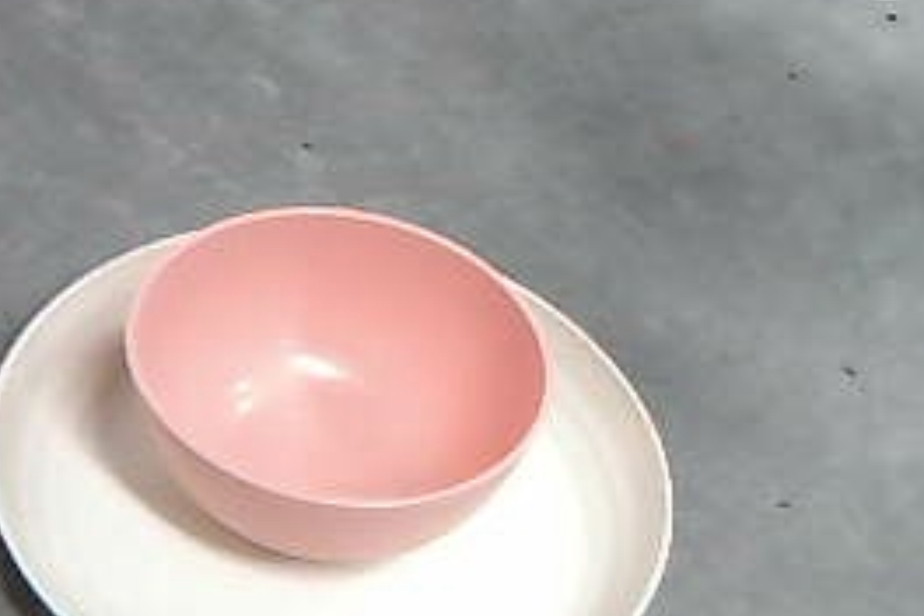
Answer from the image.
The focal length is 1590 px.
- the bowl at (337, 369) how wide
a) 118 millimeters b) 371 millimeters c) 657 millimeters d) 210 millimeters
- a)
- What's the camera depth reading for the bowl at (337, 369)?
a) 159 millimeters b) 285 millimeters c) 513 millimeters
- c)
